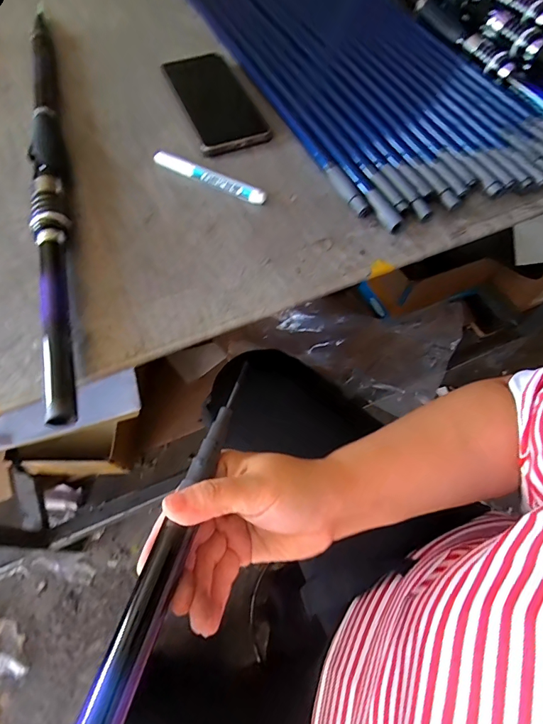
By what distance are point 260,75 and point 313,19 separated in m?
0.133

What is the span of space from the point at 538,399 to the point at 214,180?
12.92 inches

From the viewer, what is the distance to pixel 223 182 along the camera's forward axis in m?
0.367

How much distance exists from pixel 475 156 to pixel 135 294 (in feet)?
1.148

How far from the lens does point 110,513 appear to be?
828 millimetres

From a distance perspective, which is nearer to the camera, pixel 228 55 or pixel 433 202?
pixel 433 202

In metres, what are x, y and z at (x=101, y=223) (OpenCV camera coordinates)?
(-0.154, -0.126, 0.356)

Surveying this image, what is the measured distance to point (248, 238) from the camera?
1.155 feet

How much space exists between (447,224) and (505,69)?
0.256 metres

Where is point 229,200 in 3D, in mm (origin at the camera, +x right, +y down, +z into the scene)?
(-39, -151, 368)

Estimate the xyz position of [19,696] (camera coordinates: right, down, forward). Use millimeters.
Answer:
(-520, 689, 843)

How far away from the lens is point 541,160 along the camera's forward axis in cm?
39.0

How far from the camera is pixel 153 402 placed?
38.43 inches

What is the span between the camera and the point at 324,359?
96.8 centimetres

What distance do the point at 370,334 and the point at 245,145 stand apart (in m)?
0.668

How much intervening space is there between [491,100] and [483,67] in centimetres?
7.2

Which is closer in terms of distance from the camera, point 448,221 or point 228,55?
point 448,221

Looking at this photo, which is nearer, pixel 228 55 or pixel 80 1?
pixel 228 55

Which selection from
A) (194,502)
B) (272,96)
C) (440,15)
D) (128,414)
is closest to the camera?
(194,502)

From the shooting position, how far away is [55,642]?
885 millimetres

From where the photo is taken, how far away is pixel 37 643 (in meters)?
0.884

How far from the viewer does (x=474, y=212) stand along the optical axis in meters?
0.372

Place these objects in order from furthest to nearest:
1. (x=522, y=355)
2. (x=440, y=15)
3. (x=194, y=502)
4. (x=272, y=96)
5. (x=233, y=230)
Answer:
(x=522, y=355) > (x=440, y=15) > (x=272, y=96) > (x=233, y=230) > (x=194, y=502)
